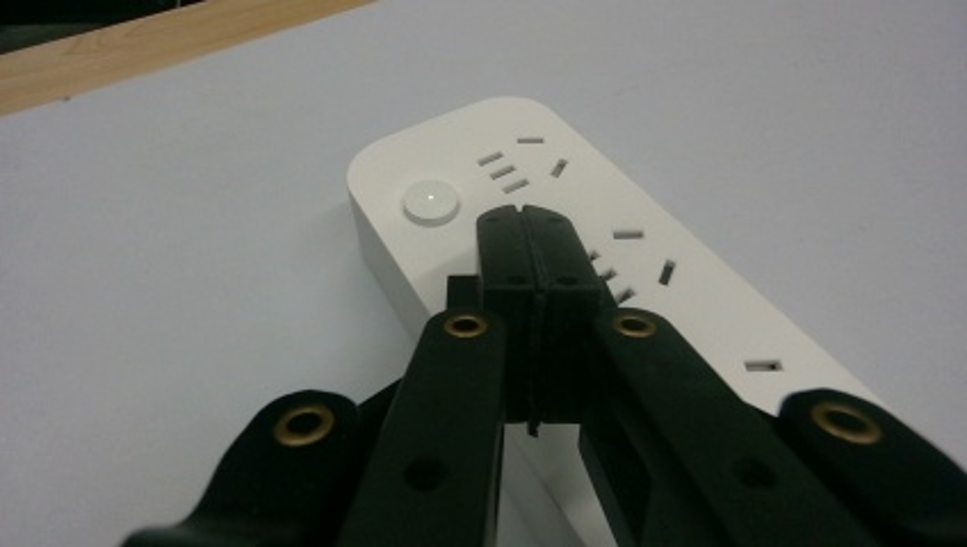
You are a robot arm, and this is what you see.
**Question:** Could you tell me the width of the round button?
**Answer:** Best guess: 0.6 inches.

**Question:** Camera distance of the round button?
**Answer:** Looks like 5.1 inches.

